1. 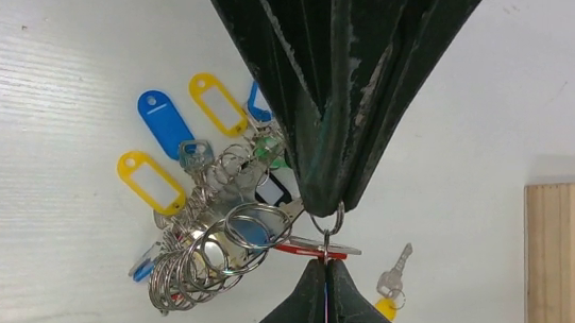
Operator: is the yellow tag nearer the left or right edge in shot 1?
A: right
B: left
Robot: B
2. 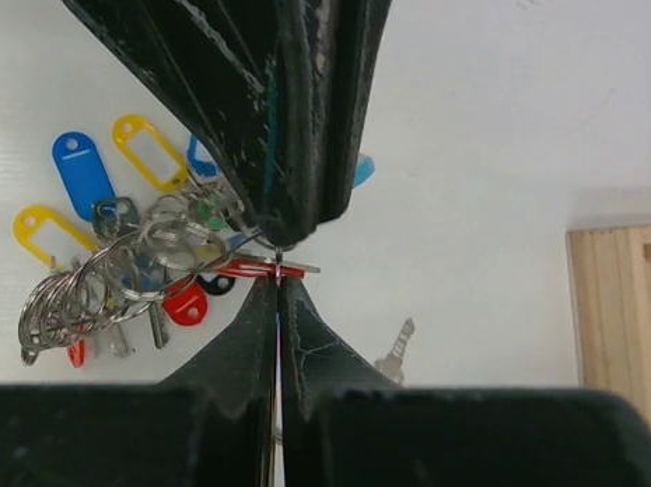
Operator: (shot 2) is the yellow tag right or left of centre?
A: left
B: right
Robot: A
